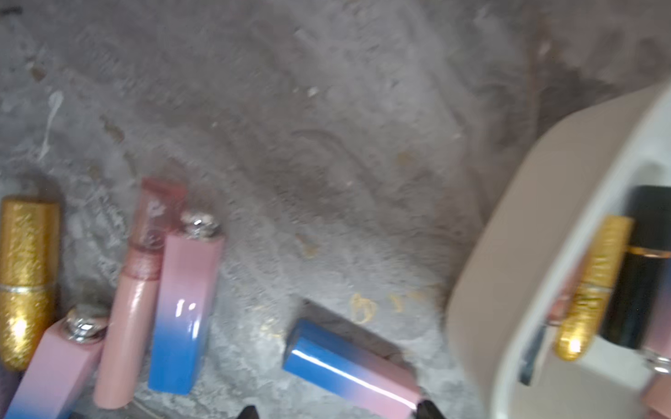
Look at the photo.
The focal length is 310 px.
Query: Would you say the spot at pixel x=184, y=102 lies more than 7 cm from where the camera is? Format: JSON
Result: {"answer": true}
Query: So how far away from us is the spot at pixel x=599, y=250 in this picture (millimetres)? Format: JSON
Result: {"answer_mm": 147}
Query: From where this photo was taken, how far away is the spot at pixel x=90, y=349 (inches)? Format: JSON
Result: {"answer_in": 5.1}
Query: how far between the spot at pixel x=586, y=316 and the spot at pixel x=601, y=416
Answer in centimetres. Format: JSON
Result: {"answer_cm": 8.5}
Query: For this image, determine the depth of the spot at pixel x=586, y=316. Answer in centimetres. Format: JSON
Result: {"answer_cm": 14.9}
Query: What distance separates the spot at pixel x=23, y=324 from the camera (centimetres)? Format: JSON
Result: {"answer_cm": 12.7}
